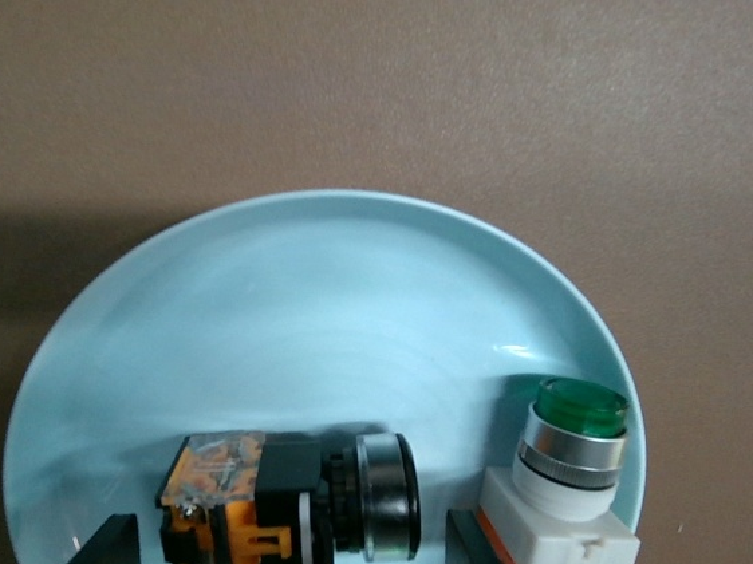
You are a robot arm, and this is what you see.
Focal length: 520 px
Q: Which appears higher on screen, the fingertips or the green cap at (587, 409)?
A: the green cap at (587, 409)
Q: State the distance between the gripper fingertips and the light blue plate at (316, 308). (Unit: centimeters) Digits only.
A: 7.0
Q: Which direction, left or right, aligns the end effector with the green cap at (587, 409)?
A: right
